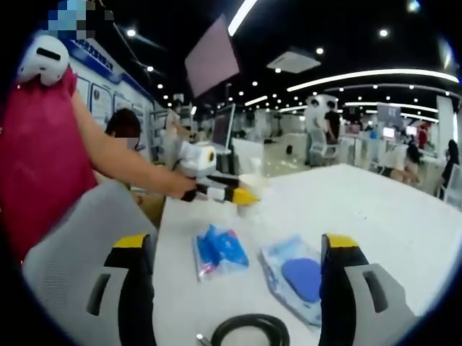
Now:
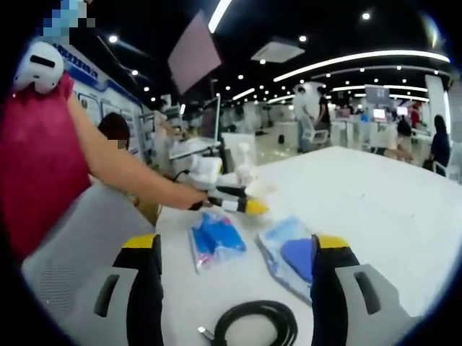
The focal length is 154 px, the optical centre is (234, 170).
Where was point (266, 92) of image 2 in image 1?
[279, 101]
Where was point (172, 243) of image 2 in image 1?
[175, 249]
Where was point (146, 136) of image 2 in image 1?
[155, 133]
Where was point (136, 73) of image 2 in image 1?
[151, 69]
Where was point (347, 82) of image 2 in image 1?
[359, 98]
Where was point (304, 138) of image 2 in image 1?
[312, 151]
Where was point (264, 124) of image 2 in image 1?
[274, 132]
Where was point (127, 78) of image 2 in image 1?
[141, 73]
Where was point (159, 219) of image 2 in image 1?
[162, 222]
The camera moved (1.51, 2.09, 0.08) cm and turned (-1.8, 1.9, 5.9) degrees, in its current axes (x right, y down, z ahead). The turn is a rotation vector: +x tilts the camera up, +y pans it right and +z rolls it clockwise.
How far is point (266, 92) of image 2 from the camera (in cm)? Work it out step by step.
Match in image 1: (279, 101)
Lens distortion: too large to triangulate
Depth ≈ 481.7 cm
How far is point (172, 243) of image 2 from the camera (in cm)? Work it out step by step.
Match in image 1: (175, 249)
Lens distortion: too large to triangulate
Depth ≈ 31.8 cm
